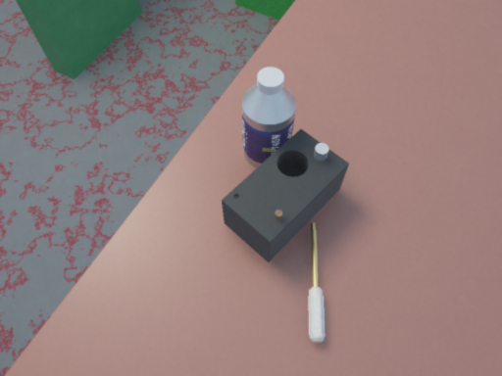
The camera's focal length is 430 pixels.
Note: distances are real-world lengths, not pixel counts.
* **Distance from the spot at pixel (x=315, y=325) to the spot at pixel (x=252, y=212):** 14 cm
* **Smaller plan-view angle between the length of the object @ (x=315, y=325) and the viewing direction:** 3°
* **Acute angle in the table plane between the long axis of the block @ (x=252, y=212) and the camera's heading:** 43°
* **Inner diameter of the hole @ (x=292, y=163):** 4 cm
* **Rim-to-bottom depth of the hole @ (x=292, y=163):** 4 cm
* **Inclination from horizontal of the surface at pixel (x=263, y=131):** 90°
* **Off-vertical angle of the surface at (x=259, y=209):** 90°
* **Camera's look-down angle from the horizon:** 60°
